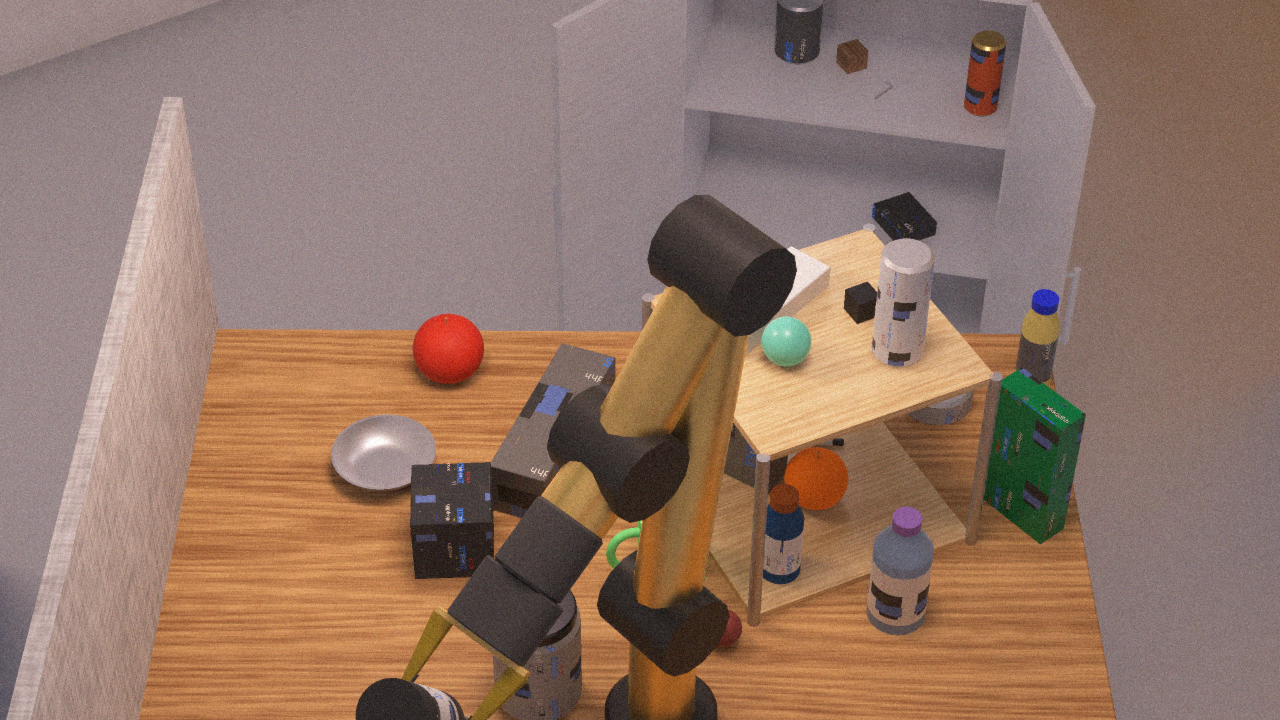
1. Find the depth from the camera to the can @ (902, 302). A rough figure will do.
about 2.3 m
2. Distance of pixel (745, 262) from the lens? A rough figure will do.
about 1.9 m
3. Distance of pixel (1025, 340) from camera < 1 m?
nope
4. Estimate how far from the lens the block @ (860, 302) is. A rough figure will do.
about 2.4 m
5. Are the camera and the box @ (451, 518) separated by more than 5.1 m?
nope
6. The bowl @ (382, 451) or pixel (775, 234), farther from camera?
pixel (775, 234)
